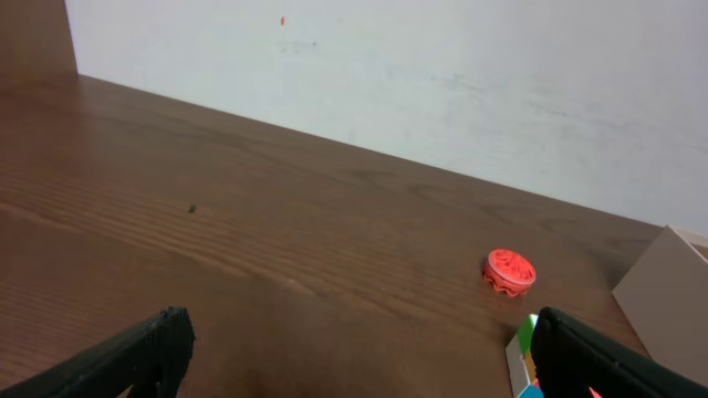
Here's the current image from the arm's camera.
Seen from the camera, the orange round toy lies at a depth of 37.5cm.
In the photo, the orange round toy is found to the right of the gripper.
